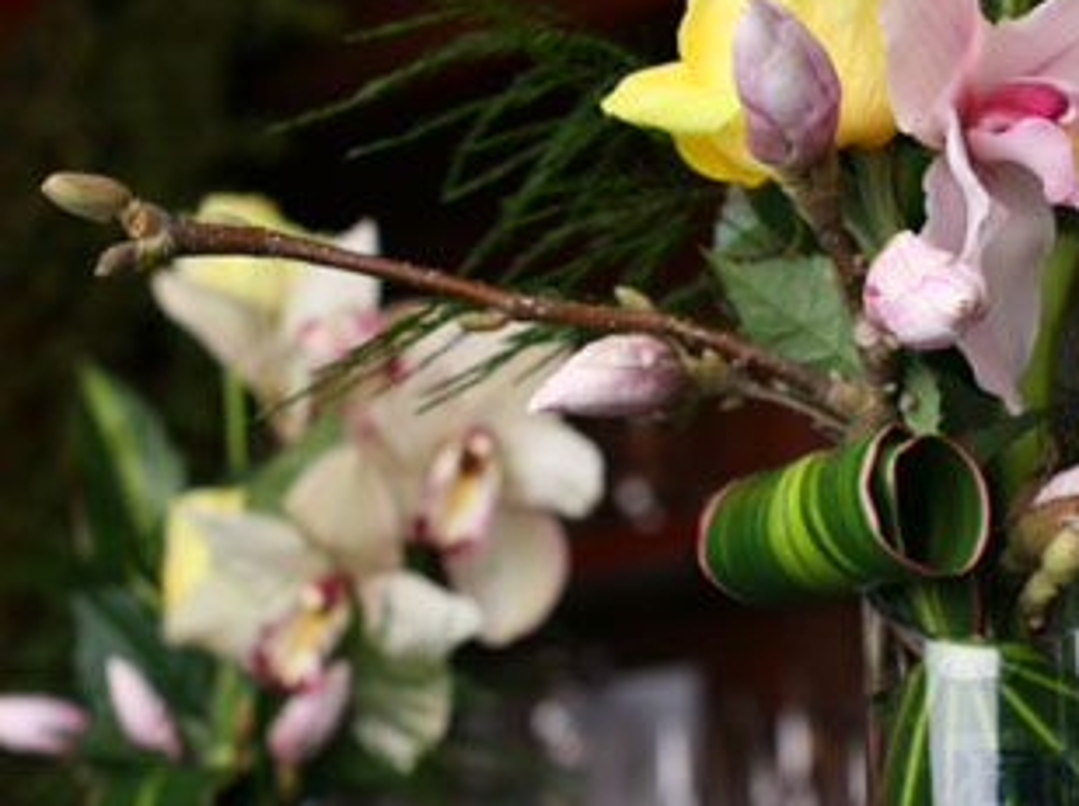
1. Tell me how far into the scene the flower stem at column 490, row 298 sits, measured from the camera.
42 in from the camera.
